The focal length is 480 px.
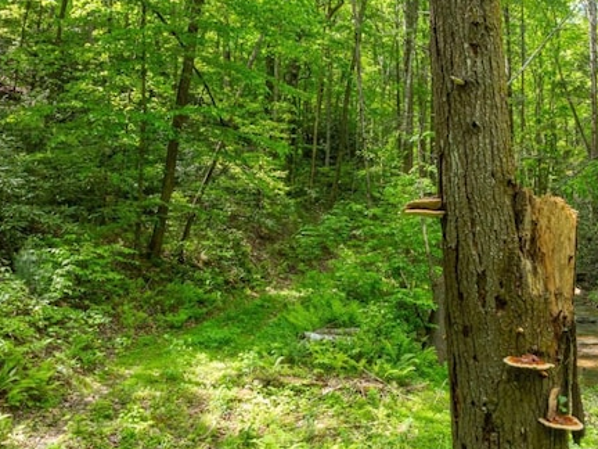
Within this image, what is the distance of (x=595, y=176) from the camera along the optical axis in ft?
21.4

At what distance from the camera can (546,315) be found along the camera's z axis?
6.56 feet

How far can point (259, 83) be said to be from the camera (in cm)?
961

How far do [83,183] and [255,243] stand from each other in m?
4.68

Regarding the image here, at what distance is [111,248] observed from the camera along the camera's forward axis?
8671 mm

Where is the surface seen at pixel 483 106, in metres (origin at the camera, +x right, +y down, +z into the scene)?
(0.80, -0.50, 2.08)

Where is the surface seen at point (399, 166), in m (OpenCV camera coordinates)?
(3.09, -1.73, 14.85)

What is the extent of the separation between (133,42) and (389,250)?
19.3 ft

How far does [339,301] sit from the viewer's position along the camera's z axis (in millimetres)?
8982

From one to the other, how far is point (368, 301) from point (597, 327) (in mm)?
6957

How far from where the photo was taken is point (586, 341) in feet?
34.2

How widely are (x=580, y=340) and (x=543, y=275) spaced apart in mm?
10421

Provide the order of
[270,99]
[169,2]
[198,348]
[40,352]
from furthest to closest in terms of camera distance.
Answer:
[270,99] > [169,2] > [198,348] > [40,352]

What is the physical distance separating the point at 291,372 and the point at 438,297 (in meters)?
2.66

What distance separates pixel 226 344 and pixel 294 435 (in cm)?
322

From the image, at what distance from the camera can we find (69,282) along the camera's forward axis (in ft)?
24.3

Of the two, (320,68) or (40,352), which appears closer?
(40,352)

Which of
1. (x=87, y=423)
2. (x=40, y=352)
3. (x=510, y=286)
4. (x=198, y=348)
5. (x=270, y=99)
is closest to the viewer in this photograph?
(x=510, y=286)

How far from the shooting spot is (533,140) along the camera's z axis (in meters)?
22.9

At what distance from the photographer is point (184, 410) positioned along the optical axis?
524 centimetres

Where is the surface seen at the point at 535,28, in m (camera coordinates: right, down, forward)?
(11.47, -9.44, 23.62)

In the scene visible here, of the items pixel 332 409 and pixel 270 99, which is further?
pixel 270 99

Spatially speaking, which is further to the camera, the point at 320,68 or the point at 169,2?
the point at 320,68
